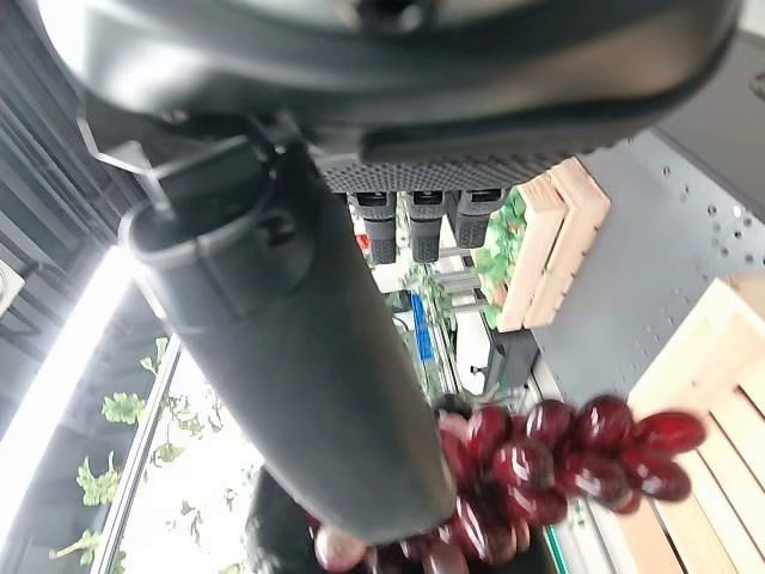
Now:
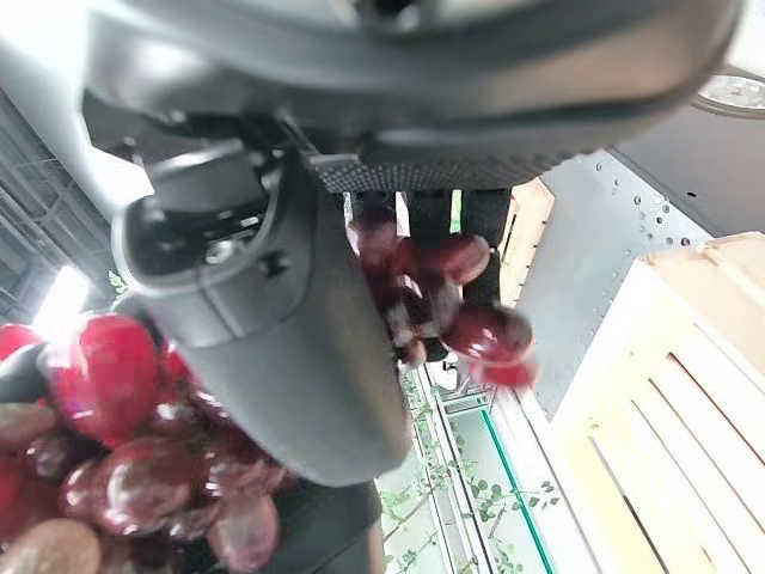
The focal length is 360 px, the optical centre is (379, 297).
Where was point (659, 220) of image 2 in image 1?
[737, 234]
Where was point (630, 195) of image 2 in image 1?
[703, 204]
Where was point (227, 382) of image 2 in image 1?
on the gripper
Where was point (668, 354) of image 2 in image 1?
[736, 387]
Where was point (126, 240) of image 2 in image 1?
moved
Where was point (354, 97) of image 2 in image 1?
on the gripper
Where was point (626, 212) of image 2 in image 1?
[698, 222]
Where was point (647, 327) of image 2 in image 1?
[717, 356]
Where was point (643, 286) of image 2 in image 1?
[720, 311]
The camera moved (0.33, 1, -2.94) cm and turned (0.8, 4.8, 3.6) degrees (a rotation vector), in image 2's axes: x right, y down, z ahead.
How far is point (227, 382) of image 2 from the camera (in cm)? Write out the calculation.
Match in image 1: it moves with the camera, so can't triangulate
Depth by eye ≈ 6.2 cm
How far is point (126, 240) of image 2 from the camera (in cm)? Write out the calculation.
Match in image 1: it moved, so can't triangulate
Depth by eye ≈ 5.6 cm
